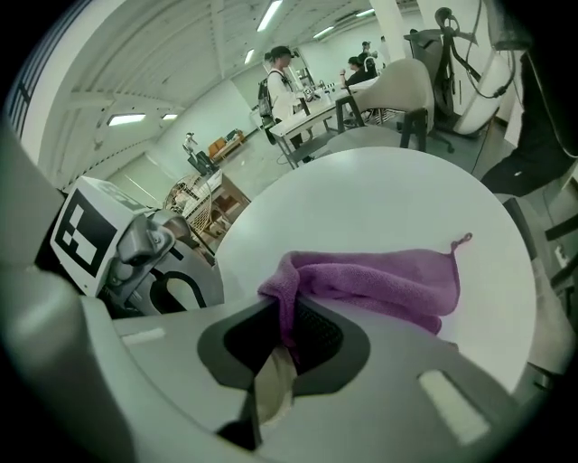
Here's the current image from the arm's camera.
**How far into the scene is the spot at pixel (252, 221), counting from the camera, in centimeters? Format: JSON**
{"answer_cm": 29.9}

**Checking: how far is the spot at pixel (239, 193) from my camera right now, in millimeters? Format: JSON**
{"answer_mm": 1744}

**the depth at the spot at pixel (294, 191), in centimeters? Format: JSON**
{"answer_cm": 27.8}

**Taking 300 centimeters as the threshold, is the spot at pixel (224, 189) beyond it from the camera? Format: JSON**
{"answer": false}

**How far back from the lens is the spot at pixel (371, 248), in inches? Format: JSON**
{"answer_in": 6.2}

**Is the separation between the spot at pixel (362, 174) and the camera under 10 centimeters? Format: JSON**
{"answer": false}

